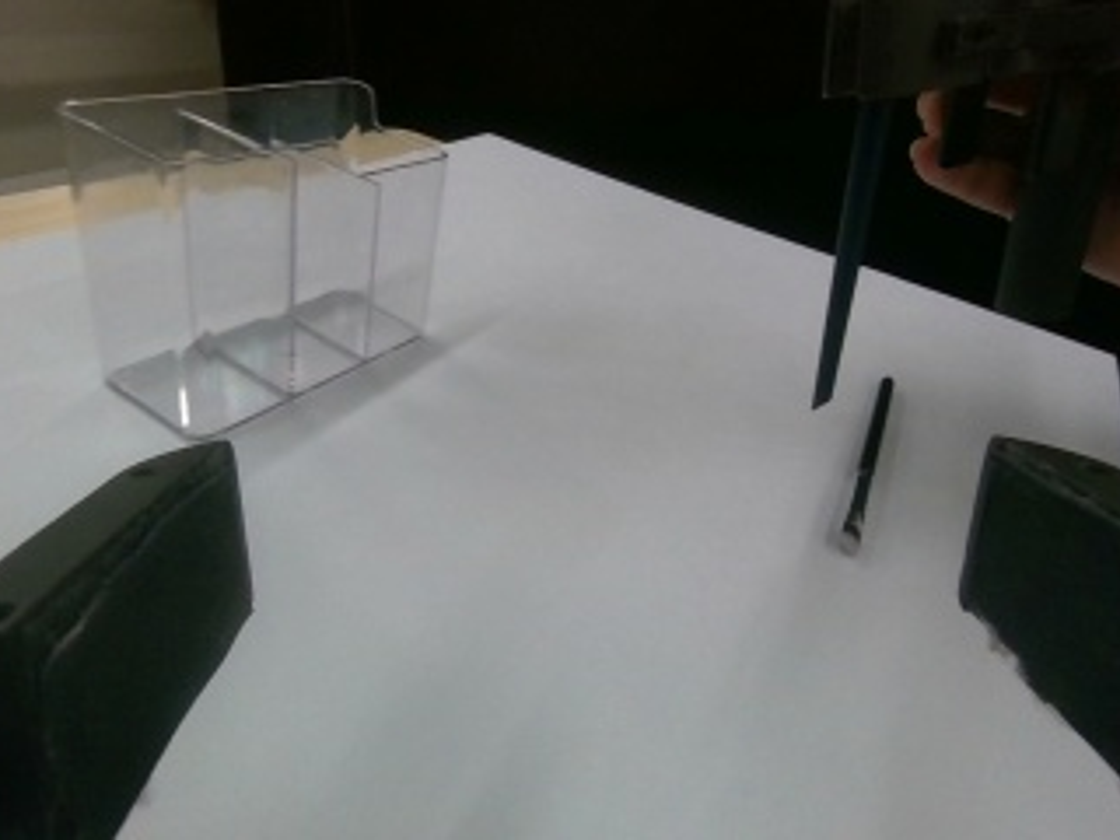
With the camera turning leftward, would whatever is at the centre of the current view leave the shot later or earlier than the organizer seen at 260,264?
earlier

Where should a text box go to avoid covering the organizer seen at 260,264, left or right?
right

